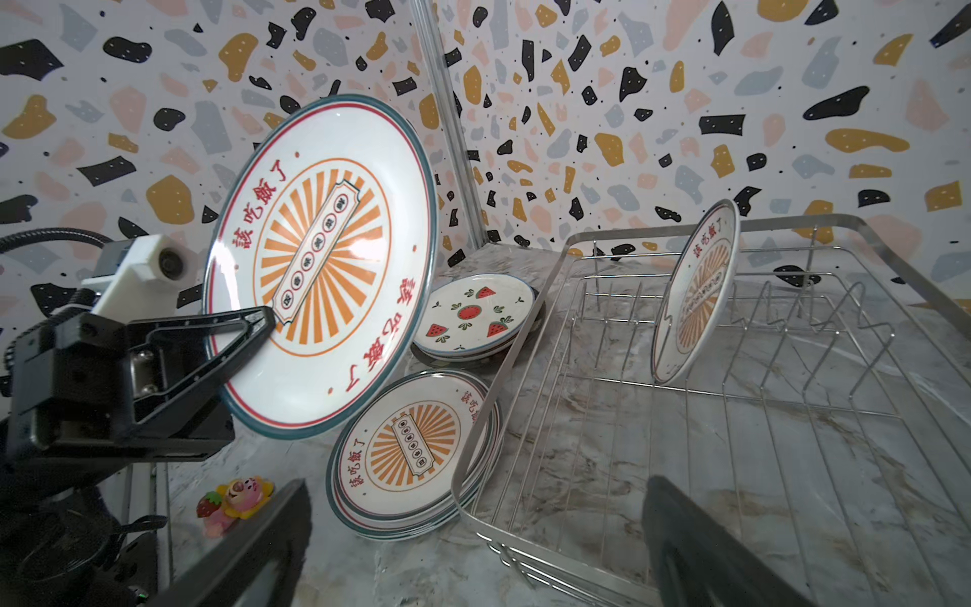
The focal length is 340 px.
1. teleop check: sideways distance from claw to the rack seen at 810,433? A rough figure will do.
Looks like 12 inches right.
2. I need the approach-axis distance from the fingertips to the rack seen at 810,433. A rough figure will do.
I'd say 6 inches.
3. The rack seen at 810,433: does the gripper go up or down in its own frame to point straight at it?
It's down.
